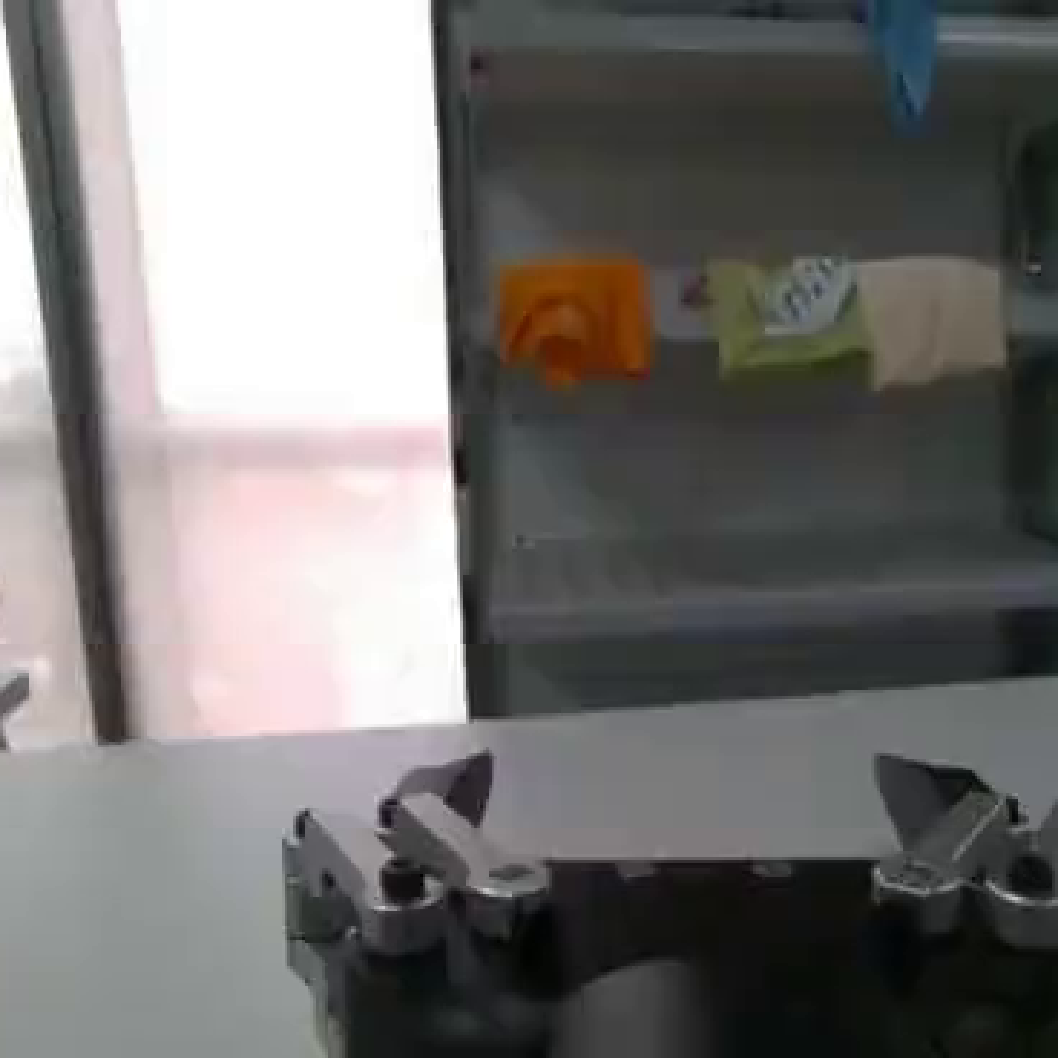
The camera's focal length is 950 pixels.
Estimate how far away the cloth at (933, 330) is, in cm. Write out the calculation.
Physical size ~ 15.3 cm
Edge pixels: (926, 258), (938, 378)
Size in the image = sqrt((938 - 926)**2 + (378 - 258)**2) = 121 px
Depth = focal length * physical size / size in the image = 950 * 15.3 / 121 = 120.1 cm
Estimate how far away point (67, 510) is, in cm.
169.1
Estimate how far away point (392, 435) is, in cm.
171.0
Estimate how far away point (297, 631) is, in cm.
176.5
